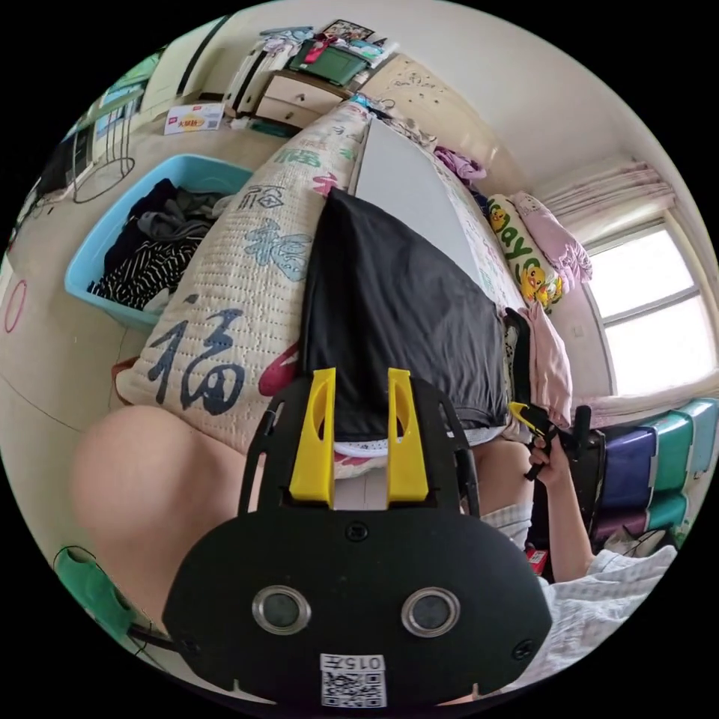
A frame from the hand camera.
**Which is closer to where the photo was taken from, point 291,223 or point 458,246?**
Point 291,223, it seems.

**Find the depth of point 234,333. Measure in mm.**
Estimated at 162 millimeters.

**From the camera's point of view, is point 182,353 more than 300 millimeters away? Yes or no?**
no

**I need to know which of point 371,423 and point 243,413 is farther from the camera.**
The farther one is point 371,423.

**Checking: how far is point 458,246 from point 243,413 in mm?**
I'd say 680 millimeters.

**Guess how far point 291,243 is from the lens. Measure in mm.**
Roughly 219 millimeters from the viewpoint.

